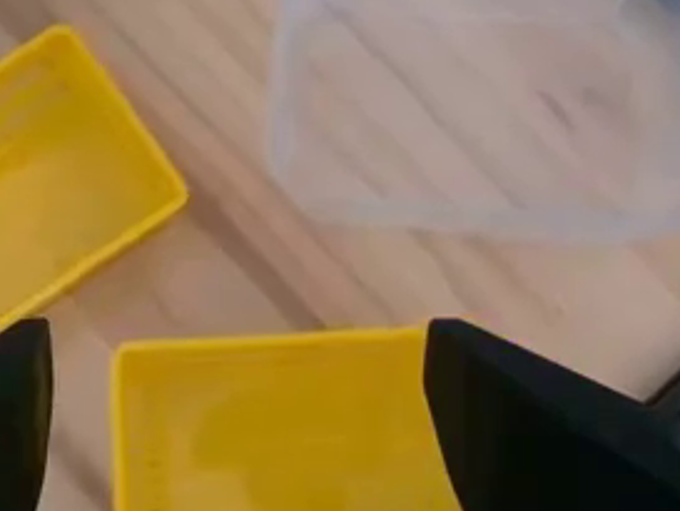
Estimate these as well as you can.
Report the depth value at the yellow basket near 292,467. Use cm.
40.1cm.
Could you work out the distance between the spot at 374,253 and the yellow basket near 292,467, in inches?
Around 4.5in, point to point.
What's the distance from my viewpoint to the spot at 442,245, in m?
It's about 0.430m away.
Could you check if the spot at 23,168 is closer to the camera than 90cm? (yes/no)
yes
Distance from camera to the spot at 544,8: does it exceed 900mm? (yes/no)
no
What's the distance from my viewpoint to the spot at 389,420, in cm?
40.8cm.
